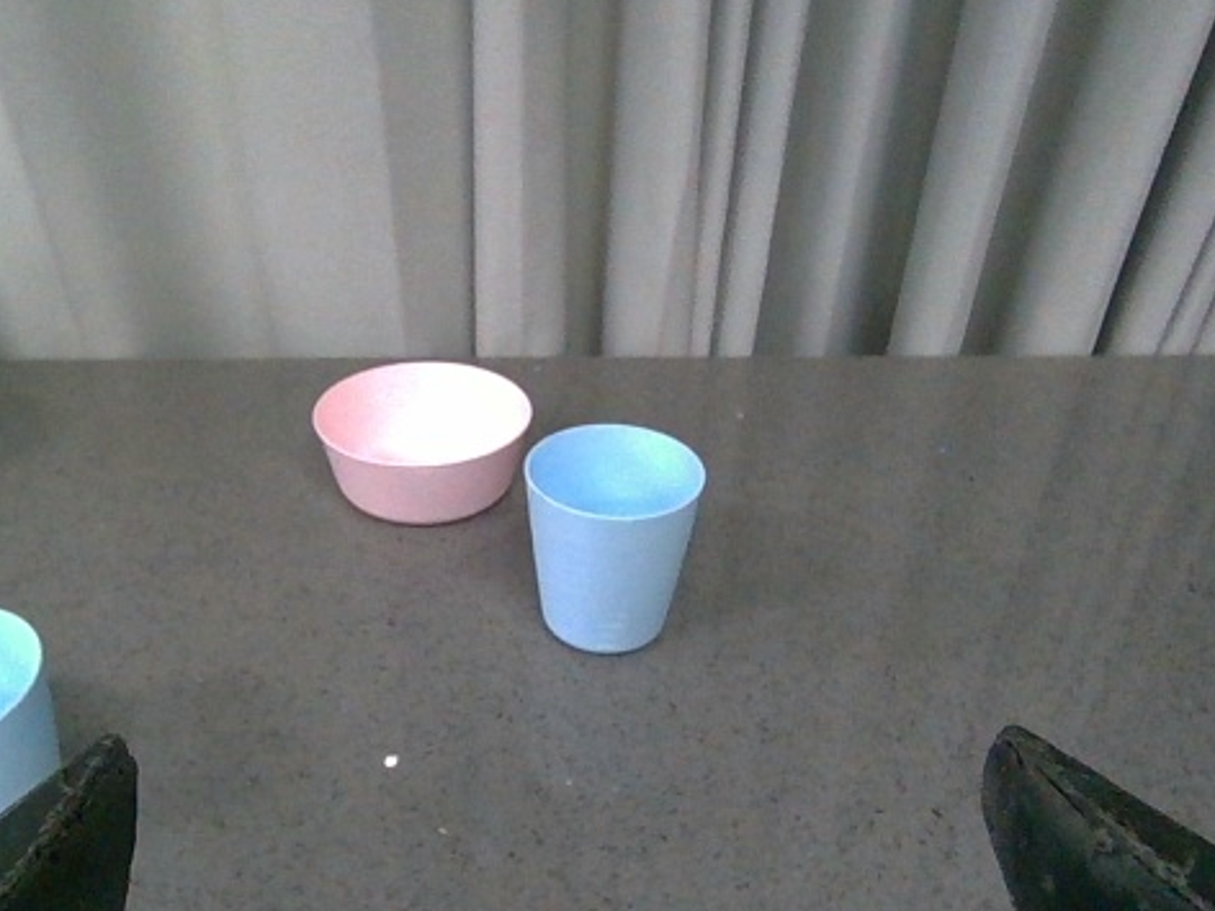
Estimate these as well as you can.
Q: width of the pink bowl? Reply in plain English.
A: roughly 11.4 cm
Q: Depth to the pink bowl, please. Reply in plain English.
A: Looks like 62.3 cm.
